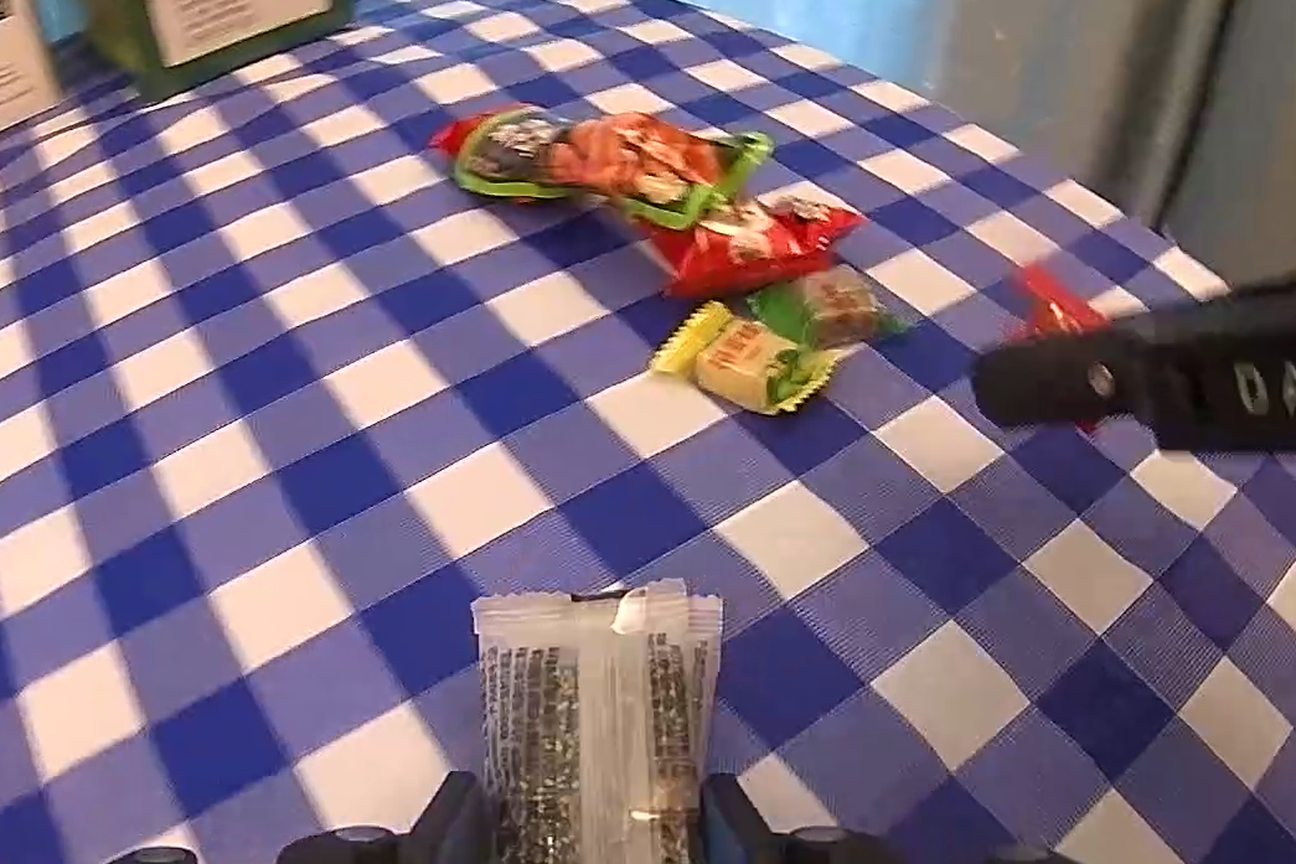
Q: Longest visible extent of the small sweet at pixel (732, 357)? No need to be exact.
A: 4 cm.
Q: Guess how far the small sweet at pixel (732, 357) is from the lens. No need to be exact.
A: 25 cm.
